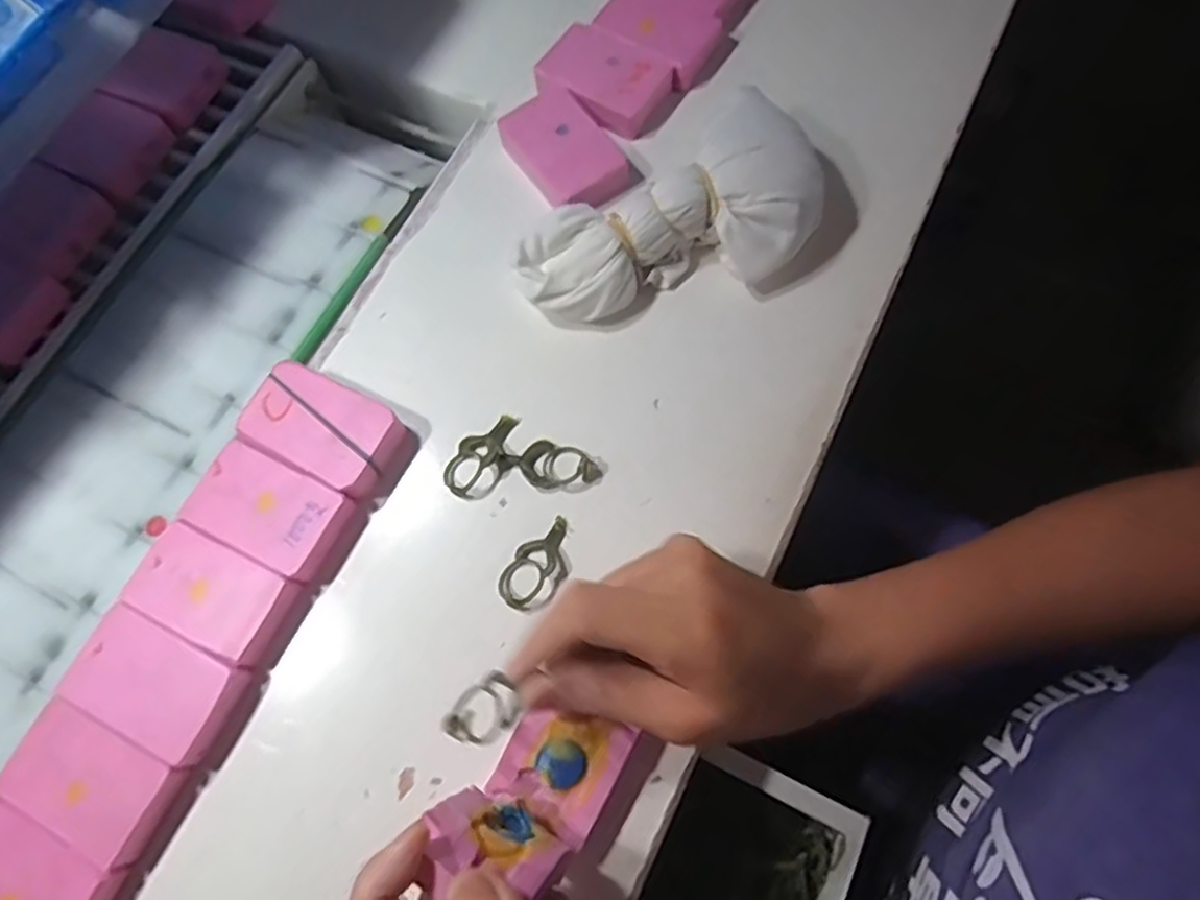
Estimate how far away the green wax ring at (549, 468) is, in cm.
35.0
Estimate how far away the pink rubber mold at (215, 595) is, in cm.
33.0
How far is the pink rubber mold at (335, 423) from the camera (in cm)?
35.5
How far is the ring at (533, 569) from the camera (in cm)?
33.6
